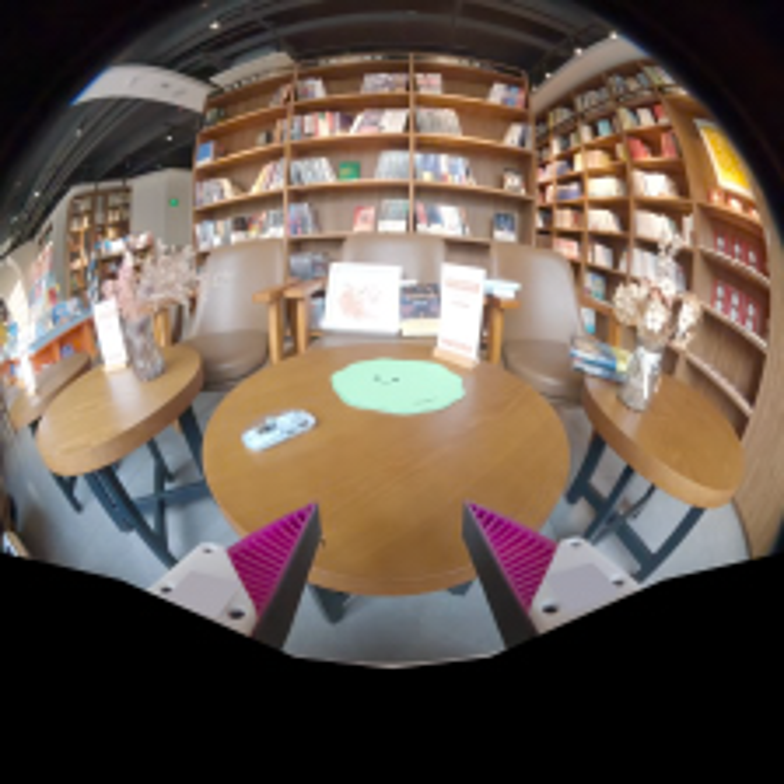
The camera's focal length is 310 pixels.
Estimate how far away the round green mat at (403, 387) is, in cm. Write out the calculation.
Actual span ≈ 25.5 cm
Endpoints: (330, 381), (463, 392)
Apparent span = √((463 − 330)² + (392 − 381)²) = 133 px
Distance from the camera = focal length × actual span ÷ apparent span = 310 × 25.5 ÷ 133 = 59.4 cm
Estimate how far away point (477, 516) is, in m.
0.136
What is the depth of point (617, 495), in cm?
52.0
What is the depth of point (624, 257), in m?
1.883
